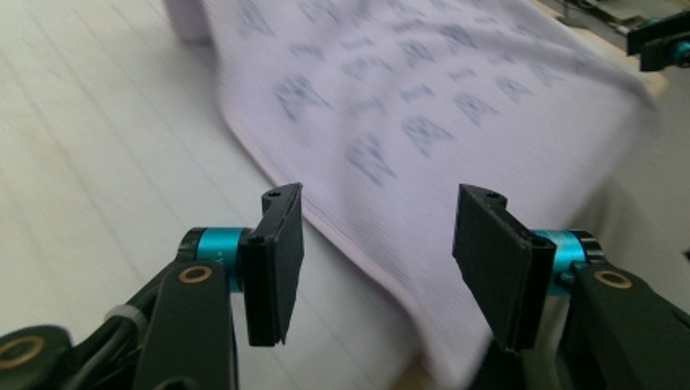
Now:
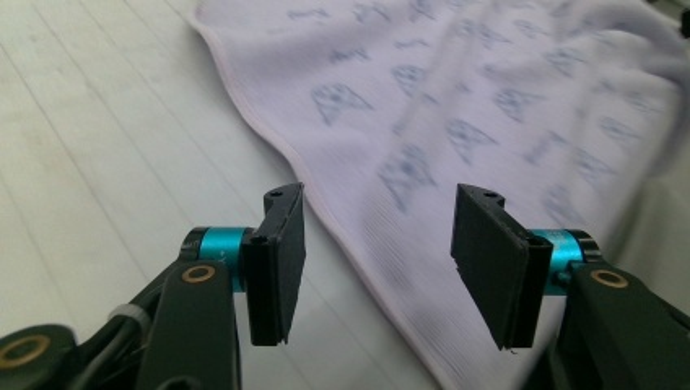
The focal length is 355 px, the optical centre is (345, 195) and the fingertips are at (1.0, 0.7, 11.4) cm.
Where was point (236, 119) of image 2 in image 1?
[218, 122]
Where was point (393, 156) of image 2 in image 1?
[355, 151]
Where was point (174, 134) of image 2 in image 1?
[161, 133]
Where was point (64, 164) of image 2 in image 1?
[56, 159]
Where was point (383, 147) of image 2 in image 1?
[345, 141]
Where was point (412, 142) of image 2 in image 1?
[372, 136]
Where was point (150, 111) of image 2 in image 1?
[138, 112]
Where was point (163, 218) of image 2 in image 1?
[148, 210]
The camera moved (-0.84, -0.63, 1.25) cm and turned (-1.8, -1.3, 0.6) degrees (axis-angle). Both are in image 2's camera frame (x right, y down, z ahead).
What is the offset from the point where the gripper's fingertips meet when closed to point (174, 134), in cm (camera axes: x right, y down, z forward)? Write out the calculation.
Same point in image 1: (161, 133)
Lens distortion: small
With the camera's turn undone = (161, 133) rotated by (1.8, 1.3, -0.6) degrees = (169, 124)
Shift in y = 124 − 134 = -10 px
Pixels from centre = 124 − 195 = -71 px
Depth = (focal length × move down − pixels from centre × move ahead) / shift = (355 × (-0.63) − (-71) × 1.25) / (-10) = (-223.65 − (-88.75)) / (-10) = -134.9 / (-10) = 13.5 cm
Right of the camera = (x − centre x) × depth / focal length = (174 − 345) × 13.5 / 355 = -6.5 cm
Down from the camera = (y − centre y) × depth / focal length = (134 − 195) × 13.5 / 355 = -2.3 cm
From the fingertips = (right, down, depth) − fingertips = (-6.5, -2.3, 13.5) − (1.0, 0.7, 11.4) = (-7.5, -3.0, 2.1) cm
Between the fingers? no
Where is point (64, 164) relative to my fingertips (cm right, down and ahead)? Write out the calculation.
Same point in image 1: (56, 159)
Lens distortion: small
With the camera's turn undone = (56, 159) rotated by (1.8, 1.3, -0.6) degrees = (68, 151)
Shift in y = 151 − 164 = -13 px
Pixels from centre = 151 − 195 = -44 px
Depth = (focal length × move down − pixels from centre × move ahead) / shift = (355 × (-0.63) − (-44) × 1.25) / (-13) = (-223.65 − (-55)) / (-13) = -168.65 / (-13) = 13.0 cm
Right of the camera = (x − centre x) × depth / focal length = (64 − 345) × 13.0 / 355 = -10.3 cm
Down from the camera = (y − centre y) × depth / focal length = (164 − 195) × 13.0 / 355 = -1.1 cm
From the fingertips = (right, down, depth) − fingertips = (-10.3, -1.1, 13.0) − (1.0, 0.7, 11.4) = (-11.3, -1.8, 1.6) cm
Between the fingers? no
